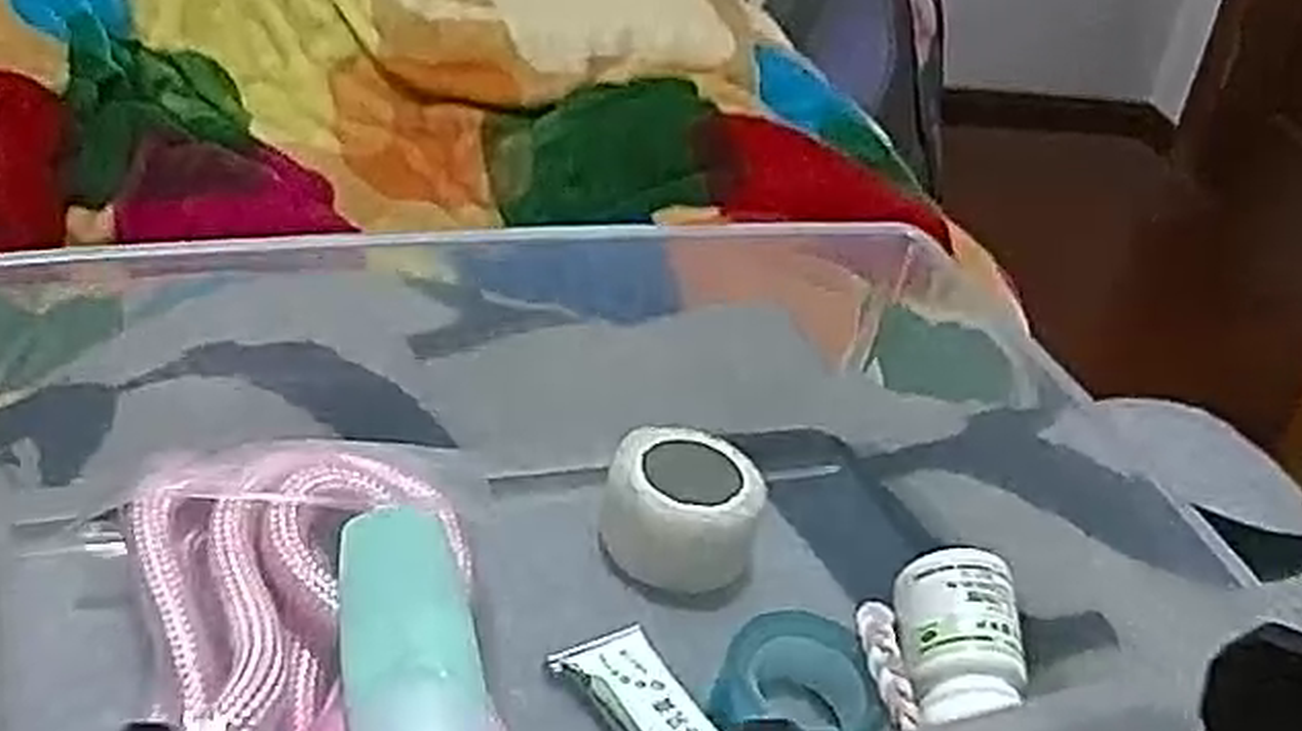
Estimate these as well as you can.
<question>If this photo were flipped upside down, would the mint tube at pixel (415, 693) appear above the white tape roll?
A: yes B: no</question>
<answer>A: yes</answer>
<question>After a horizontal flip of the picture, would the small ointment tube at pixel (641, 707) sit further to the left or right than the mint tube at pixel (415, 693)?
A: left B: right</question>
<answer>A: left</answer>
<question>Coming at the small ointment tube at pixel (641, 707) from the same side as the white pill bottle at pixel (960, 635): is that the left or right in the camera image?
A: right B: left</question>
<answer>A: right</answer>
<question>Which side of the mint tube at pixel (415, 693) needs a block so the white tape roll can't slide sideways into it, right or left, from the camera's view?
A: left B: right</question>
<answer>B: right</answer>
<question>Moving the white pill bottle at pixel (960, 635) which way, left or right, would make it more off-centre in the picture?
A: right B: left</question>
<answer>A: right</answer>
